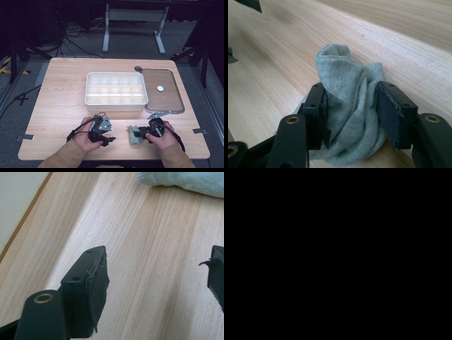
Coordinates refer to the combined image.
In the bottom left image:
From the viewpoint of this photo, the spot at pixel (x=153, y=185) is 167 mm away.
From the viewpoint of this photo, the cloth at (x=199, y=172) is 153 mm away.
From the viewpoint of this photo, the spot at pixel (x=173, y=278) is 136 mm away.
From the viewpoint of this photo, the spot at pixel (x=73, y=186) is 185 mm away.
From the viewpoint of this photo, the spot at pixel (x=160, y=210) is 159 mm away.
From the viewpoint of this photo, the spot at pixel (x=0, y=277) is 163 mm away.
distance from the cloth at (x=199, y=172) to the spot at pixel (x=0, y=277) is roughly 174 mm
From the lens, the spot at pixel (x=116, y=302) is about 137 mm away.
